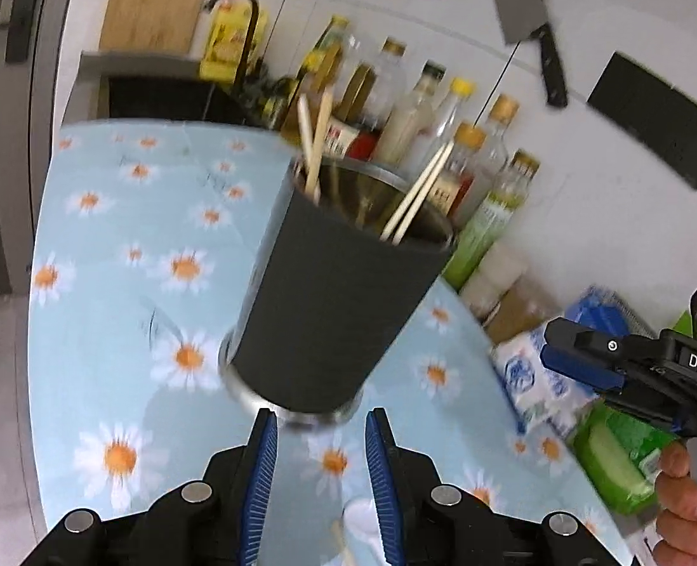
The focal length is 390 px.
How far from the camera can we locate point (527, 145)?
469 millimetres

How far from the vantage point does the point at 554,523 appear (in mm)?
64

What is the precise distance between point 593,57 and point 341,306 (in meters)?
0.47

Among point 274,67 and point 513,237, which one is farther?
point 274,67

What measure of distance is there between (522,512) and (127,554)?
0.34 m

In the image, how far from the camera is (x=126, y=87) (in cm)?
81.0

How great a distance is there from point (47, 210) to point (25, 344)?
1074 millimetres

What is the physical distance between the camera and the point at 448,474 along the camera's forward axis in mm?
291

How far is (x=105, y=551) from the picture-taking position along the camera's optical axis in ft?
0.18

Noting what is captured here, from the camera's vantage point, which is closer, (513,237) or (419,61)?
(513,237)

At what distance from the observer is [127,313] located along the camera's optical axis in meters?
0.28

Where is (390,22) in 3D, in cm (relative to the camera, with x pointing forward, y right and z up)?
(63.6, 8.8, 50.7)

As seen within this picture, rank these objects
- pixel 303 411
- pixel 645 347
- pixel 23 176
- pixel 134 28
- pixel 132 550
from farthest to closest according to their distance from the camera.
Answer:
pixel 23 176 > pixel 134 28 > pixel 303 411 > pixel 645 347 > pixel 132 550

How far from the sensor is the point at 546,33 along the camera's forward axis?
1.302 feet

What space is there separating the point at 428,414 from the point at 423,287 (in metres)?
0.17

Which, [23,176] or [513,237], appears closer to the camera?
[513,237]

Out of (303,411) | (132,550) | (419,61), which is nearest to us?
(132,550)

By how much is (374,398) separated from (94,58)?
3.518ft

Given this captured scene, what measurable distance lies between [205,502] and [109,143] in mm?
587

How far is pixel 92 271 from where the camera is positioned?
30.0 centimetres

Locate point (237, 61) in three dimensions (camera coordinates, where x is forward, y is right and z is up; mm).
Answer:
(932, -292, 623)

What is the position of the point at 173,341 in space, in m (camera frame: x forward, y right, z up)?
(0.285, -0.137, -0.044)

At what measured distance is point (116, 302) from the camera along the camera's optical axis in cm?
28.7
